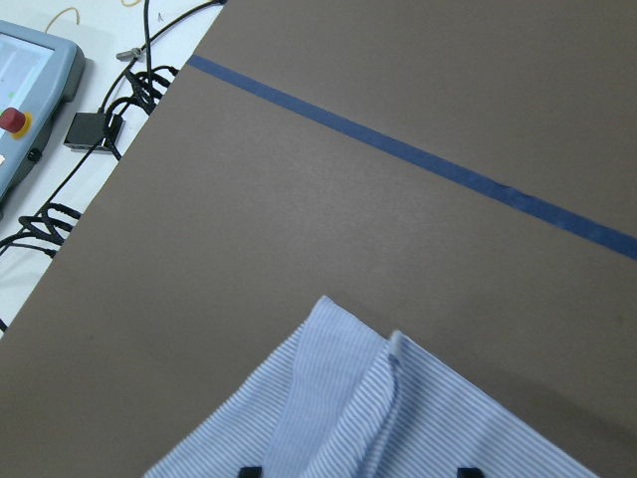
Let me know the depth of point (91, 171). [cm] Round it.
52 centimeters.

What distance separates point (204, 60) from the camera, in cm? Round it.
It's 37 centimeters away.

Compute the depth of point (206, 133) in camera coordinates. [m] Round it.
I'd say 0.34 meters.

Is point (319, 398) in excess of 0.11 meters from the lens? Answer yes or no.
yes

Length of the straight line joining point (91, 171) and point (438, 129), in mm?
Looks like 412 millimeters.

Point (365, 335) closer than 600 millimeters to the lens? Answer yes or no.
yes

